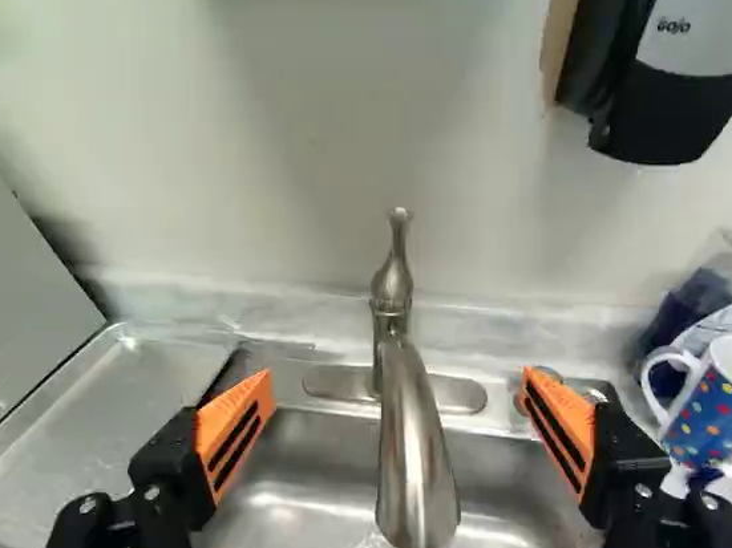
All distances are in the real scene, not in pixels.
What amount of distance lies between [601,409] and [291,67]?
0.38 m

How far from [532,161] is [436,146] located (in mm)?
103

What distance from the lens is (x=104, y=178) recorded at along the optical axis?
46.8cm

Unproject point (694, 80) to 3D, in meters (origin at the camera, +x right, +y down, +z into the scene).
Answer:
(0.218, -0.130, 0.199)

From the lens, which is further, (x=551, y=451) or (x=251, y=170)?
(x=251, y=170)

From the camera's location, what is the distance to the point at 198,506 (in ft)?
0.37

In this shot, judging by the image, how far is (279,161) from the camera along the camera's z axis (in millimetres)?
401

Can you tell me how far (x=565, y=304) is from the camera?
1.378 ft

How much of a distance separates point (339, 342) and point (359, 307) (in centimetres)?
8.0

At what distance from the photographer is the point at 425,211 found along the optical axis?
0.40m

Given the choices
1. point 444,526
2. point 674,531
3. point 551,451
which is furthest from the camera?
point 444,526

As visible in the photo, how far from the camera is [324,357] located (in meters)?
0.49

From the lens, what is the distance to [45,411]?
44.8cm

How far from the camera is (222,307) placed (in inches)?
20.89

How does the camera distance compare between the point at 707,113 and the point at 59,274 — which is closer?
the point at 707,113

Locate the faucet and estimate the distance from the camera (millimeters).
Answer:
(415, 471), 169 millimeters

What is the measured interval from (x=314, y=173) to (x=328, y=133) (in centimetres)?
5.0

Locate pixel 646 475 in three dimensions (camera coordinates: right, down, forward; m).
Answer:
(0.096, 0.069, 0.093)
